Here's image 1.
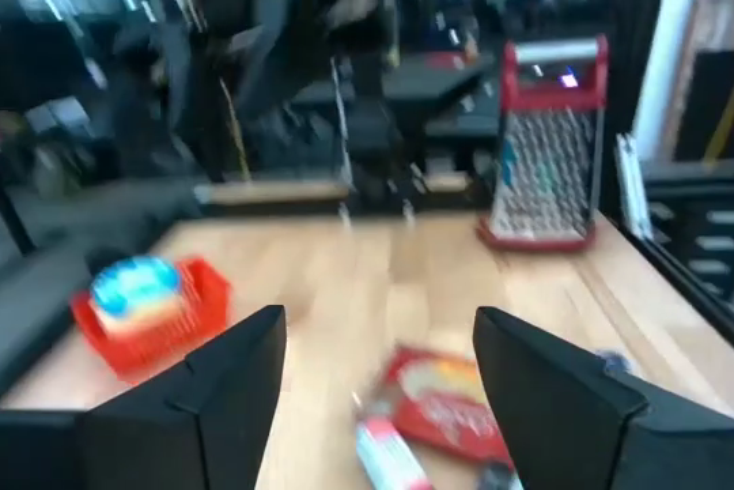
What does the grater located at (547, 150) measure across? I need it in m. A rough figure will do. 0.13 metres
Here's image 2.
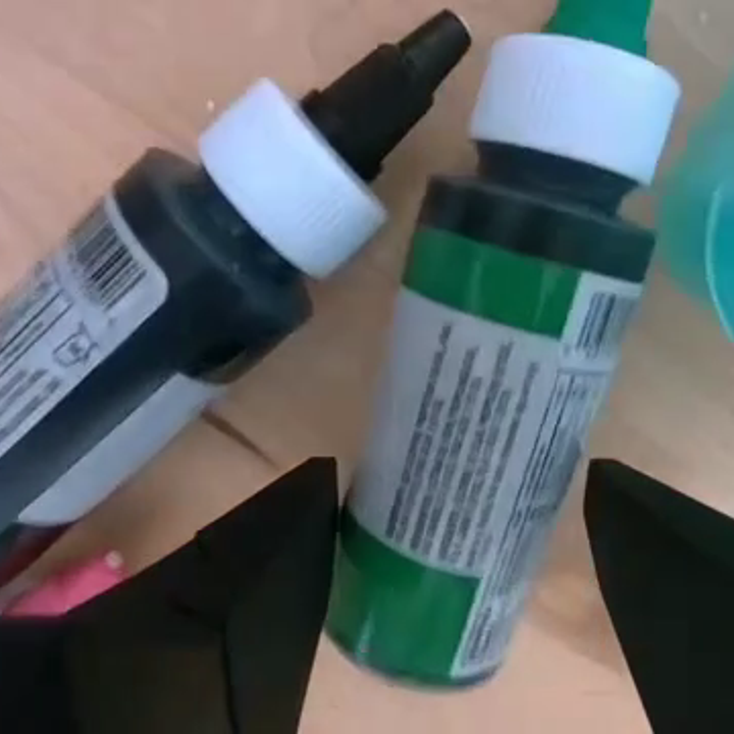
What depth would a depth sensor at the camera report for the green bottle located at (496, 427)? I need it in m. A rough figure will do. 0.09 metres
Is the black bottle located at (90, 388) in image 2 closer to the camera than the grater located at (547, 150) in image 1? Yes
